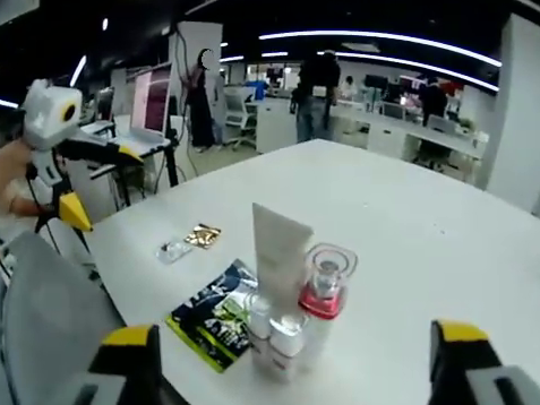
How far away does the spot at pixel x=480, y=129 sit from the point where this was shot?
I'd estimate 336 cm.
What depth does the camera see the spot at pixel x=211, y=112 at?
About 360 cm.
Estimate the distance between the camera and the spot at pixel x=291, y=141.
That's 293 cm.
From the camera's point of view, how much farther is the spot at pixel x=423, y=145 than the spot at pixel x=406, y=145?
by 42 cm
